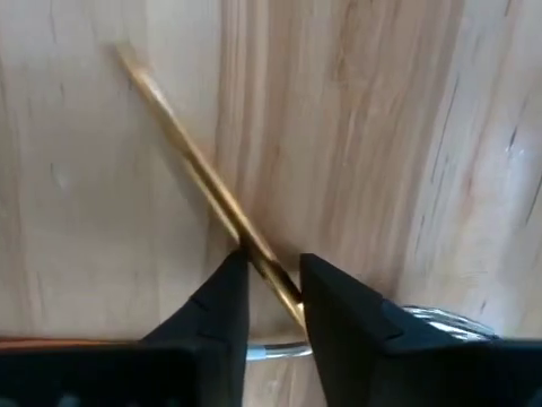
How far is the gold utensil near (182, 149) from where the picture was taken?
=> 8.5 centimetres
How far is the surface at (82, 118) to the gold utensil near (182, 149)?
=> 2.3 centimetres
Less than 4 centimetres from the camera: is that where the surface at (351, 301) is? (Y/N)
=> N
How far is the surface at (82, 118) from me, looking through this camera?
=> 8.0 centimetres
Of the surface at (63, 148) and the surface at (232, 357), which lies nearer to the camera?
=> The surface at (232, 357)
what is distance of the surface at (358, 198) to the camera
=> 9.8 centimetres
